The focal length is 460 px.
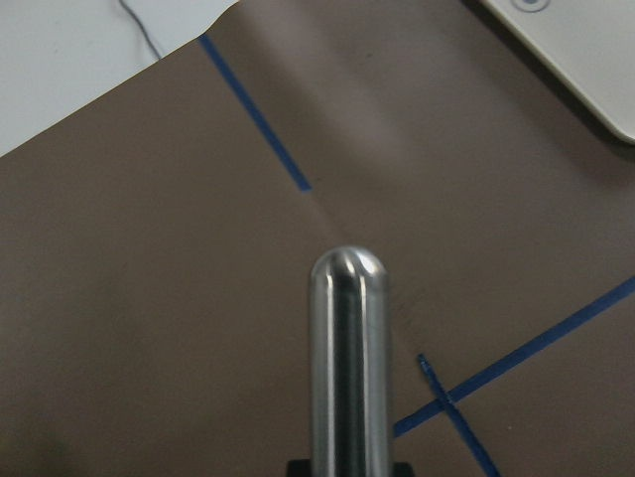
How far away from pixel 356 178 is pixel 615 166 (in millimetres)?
213

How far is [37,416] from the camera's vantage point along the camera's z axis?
39.2cm

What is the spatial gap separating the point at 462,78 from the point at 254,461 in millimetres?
369

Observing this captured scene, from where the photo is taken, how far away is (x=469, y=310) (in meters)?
0.370

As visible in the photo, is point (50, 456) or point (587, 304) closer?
point (587, 304)

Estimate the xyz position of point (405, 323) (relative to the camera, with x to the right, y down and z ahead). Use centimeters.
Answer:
(7.1, 6.6, 37.3)

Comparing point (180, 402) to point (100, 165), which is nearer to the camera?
point (180, 402)

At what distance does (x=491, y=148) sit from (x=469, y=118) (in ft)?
0.108

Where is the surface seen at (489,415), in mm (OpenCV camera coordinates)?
(131, 134, 353)

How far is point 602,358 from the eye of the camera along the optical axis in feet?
1.154

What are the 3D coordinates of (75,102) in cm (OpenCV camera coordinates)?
(-24.5, -14.0, 46.6)

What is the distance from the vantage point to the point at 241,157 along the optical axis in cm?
42.1

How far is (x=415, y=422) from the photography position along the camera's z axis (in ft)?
1.174

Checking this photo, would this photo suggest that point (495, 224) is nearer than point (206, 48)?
Yes

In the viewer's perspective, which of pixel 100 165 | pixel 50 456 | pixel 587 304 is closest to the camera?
pixel 587 304

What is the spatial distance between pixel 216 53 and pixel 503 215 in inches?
12.00

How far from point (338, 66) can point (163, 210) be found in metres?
0.209

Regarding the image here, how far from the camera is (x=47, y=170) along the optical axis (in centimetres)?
44.0

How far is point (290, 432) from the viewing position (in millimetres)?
367

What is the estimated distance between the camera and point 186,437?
14.78 inches

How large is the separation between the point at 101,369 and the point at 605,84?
19.46 inches

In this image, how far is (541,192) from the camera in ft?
1.254

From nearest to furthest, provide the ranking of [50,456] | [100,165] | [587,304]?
[587,304]
[50,456]
[100,165]
